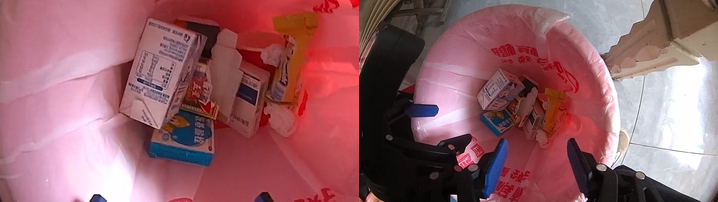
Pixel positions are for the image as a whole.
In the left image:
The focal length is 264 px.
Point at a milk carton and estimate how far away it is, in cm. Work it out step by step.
Location: (160, 80)
Edge pixels: (144, 123), (177, 26)
Span in pixels = sqrt((177 - 144)^2 + (123 - 26)^2) = 102 px
Actual span: about 8.3 cm
Distance = focal length * actual span / span in pixels = 264 * 8.3 / 102 = 21.5 cm
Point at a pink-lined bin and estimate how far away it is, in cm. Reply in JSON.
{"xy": [80, 37], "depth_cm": 10.3}
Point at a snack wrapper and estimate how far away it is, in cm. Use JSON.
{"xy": [288, 59], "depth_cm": 21.7}
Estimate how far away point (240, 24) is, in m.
0.251
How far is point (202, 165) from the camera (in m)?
0.258
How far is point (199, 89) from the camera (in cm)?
27.3
